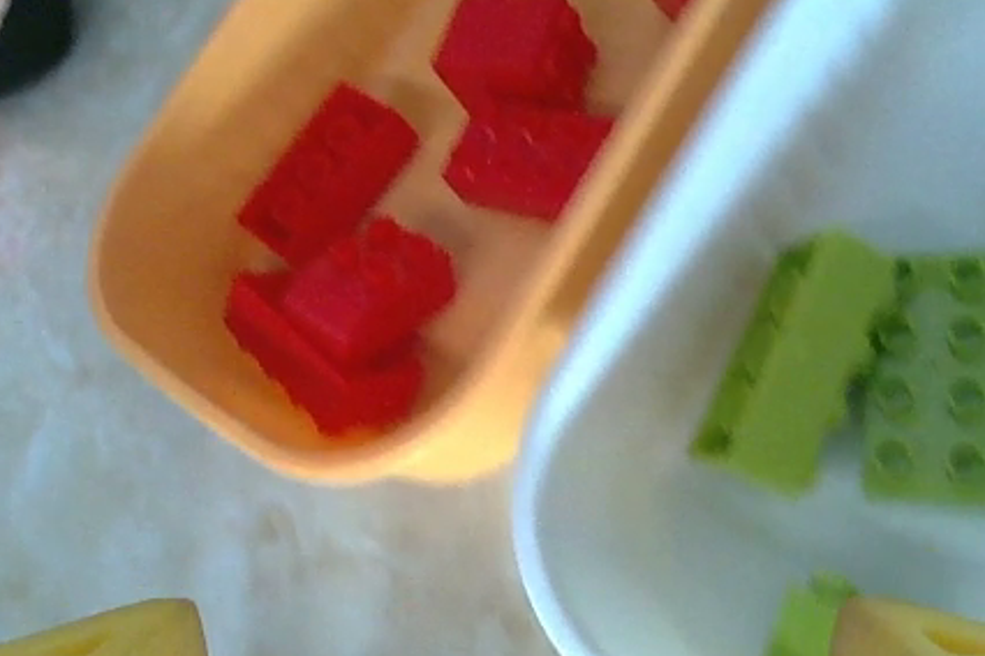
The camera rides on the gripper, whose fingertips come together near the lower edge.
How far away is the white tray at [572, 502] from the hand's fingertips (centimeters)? Approx. 11.5 cm.
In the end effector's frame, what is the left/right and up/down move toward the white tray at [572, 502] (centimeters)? 1.3 cm to the right, then 5.9 cm down.
